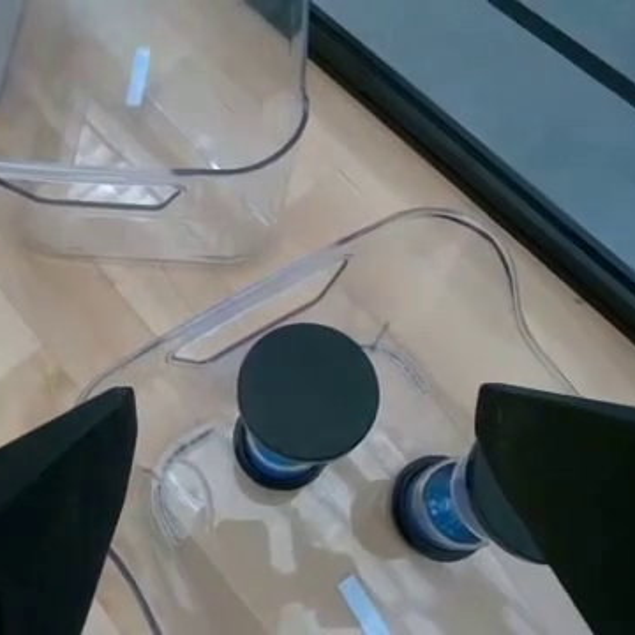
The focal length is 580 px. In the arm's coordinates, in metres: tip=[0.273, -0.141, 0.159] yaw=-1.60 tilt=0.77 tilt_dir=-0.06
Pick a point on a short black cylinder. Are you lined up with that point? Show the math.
Short black cylinder: at (307, 388)
Where the gripper would land if it went straight down: (272, 505)
Offset right in the picture ≈ 0.007 m
Offset up in the picture ≈ 0.027 m
Picture right, in the arm's axes = (cos(yaw), sin(yaw)) = (cos(-1.60), sin(-1.60)) = (-0.029, -1.000)
Picture up, in the arm's axes = (-sin(yaw), cos(yaw)) = (1.000, -0.029)
Move = offset right · picture right + offset up · picture up = 0.007 · (-0.029, -1.000) + 0.027 · (1.000, -0.029) = (0.027, -0.008) m
Goal = tip + move = (0.273, -0.141) + (0.027, -0.008) = (0.300, -0.149) m
Length of the move = √(0.027² + (-0.008)²) = 0.028 m
Lined up (within 0.02 m)? 0.028 ≥ 0.02, so no
